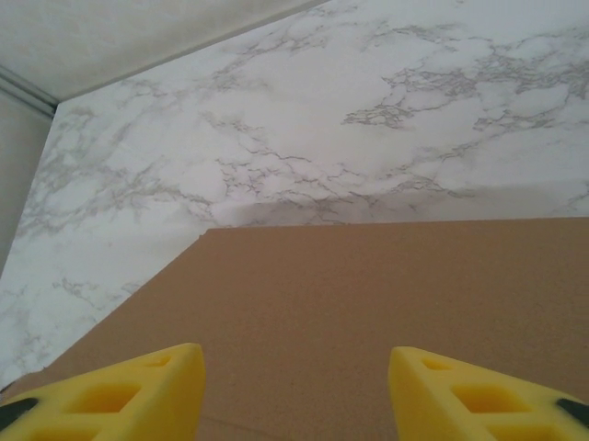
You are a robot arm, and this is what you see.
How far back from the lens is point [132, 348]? Its depth is about 8.0 inches.
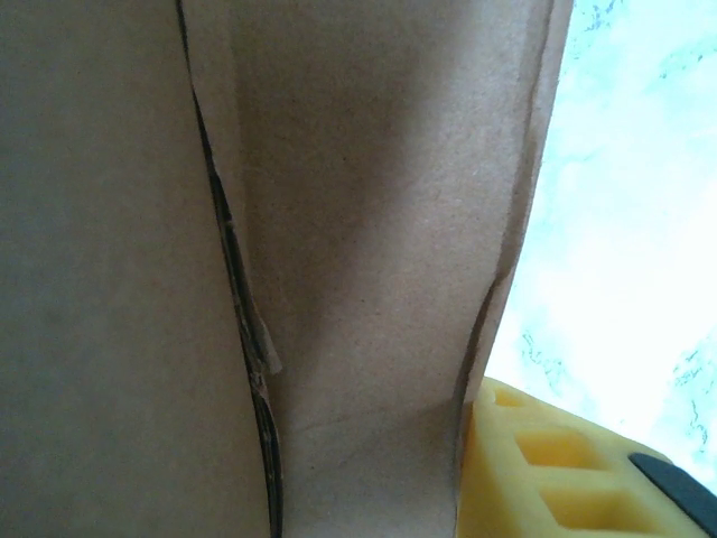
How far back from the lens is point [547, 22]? Its depth is about 2.2 inches.
